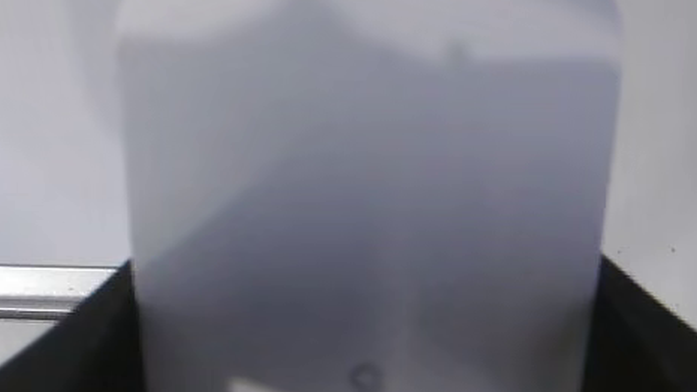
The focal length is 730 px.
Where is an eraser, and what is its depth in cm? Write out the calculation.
Location: (368, 190)
Edge pixels: (132, 222), (600, 222)
Apparent size = 600 - 132 = 468 px
True size ≈ 6.2 cm
Distance = focal length * true size / apparent size = 730 * 6.2 / 468 = 9.7 cm
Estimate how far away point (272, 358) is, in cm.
10.0
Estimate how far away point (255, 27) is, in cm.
9.0
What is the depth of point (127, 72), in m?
0.091
